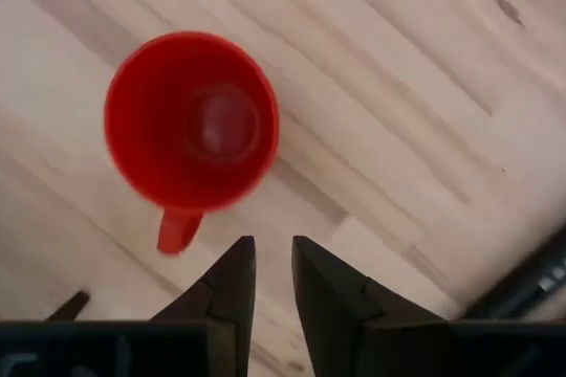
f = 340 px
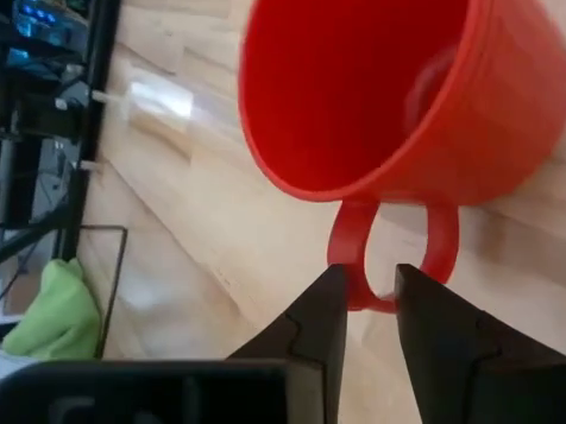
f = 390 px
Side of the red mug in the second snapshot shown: right.
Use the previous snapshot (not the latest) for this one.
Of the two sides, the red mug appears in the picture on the left.
